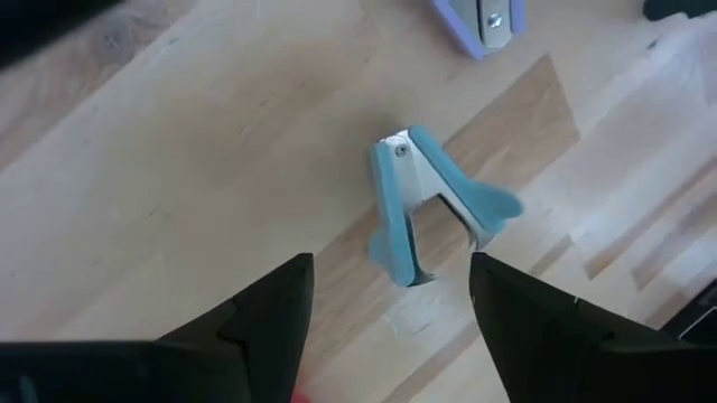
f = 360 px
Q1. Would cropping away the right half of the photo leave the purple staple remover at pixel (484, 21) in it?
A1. no

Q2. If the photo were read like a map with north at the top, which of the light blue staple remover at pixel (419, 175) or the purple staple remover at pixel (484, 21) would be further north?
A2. the purple staple remover

